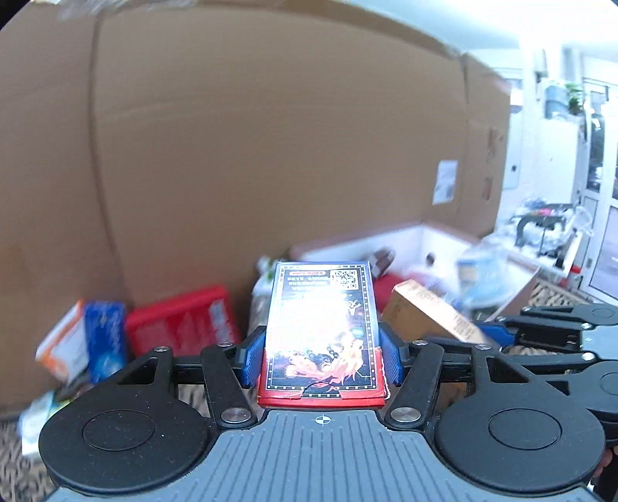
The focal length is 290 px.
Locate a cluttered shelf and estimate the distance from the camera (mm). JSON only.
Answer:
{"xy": [540, 228], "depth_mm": 670}

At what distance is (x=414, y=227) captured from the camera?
1.773ft

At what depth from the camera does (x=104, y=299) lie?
28.7 centimetres

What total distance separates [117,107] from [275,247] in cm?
27.9

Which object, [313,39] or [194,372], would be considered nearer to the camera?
[194,372]

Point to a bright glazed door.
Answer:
(607,248)

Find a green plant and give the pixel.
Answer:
(574, 95)

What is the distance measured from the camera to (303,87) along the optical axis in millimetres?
325

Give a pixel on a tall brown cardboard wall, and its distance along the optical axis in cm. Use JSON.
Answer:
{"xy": [270, 146], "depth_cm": 33.7}

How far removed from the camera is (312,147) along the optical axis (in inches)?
14.52

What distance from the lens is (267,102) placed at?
0.310m

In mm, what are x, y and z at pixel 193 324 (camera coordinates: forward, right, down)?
(324, -155, 75)

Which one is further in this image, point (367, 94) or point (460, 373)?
point (367, 94)

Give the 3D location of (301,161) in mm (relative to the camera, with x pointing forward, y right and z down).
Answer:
(369, -25, -134)

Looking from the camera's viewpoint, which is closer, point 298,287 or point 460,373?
point 460,373

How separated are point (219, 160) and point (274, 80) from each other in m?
0.121

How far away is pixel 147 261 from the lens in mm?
308

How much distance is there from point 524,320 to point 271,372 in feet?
0.518

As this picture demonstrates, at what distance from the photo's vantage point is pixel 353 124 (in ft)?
1.268

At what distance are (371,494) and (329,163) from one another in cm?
39.8

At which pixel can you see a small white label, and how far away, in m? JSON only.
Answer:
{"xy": [445, 181], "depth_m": 0.558}

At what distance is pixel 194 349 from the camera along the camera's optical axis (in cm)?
33.0
